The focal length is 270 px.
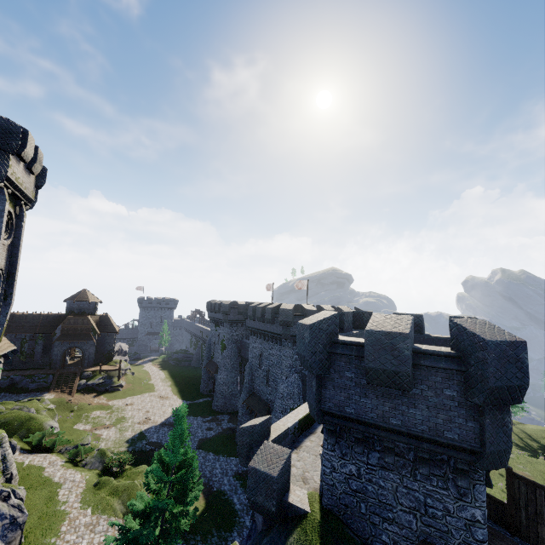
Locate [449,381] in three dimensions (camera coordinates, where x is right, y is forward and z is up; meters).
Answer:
(5.27, 8.13, -3.27)

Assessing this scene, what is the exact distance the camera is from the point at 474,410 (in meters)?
7.75

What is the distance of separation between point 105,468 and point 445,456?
28991 mm

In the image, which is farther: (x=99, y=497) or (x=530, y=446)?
(x=530, y=446)

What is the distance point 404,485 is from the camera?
8852mm

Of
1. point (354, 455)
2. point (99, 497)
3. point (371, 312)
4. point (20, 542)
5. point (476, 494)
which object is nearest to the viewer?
point (476, 494)

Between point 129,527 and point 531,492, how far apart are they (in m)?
18.1

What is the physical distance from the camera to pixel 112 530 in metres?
18.1

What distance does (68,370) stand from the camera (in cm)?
4644

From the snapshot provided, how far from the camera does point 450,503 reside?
8172 millimetres

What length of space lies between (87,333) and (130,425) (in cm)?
2191

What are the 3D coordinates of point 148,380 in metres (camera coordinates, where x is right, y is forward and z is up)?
(-25.72, 56.56, -22.36)

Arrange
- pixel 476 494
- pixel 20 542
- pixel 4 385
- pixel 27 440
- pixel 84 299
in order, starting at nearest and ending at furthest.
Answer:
1. pixel 476 494
2. pixel 20 542
3. pixel 27 440
4. pixel 4 385
5. pixel 84 299

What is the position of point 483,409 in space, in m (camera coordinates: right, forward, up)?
(5.86, 7.58, -3.80)

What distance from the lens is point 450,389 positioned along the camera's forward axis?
8.09 meters

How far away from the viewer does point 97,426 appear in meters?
35.8

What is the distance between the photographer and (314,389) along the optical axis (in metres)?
10.1

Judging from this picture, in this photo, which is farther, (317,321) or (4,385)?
(4,385)

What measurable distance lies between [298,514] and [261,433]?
413 cm

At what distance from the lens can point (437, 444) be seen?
26.9 feet

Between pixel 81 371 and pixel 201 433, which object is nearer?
pixel 201 433

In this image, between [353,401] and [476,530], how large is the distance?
4506 mm

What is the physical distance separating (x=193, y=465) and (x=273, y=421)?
46.2 ft
